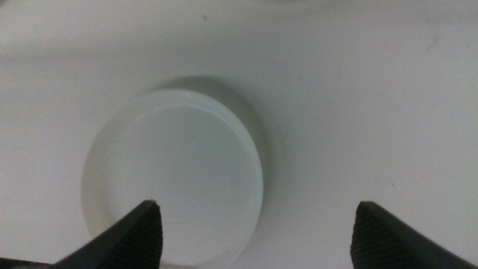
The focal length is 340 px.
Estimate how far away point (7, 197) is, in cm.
38.5
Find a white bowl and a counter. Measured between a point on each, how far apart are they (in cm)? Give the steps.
White bowl: at (175, 175), depth ≈ 32.6 cm
Counter: at (358, 97), depth ≈ 29.3 cm
Difference across the image ≈ 17.9 cm
Depth difference = 32.6 - 29.3 = 3.3 cm
Total distance = sqrt(difference across the image^2 + depth difference^2) = sqrt(17.9^2 + 3.3^2) = 18.2 cm
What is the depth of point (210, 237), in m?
0.314
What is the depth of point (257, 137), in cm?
31.2
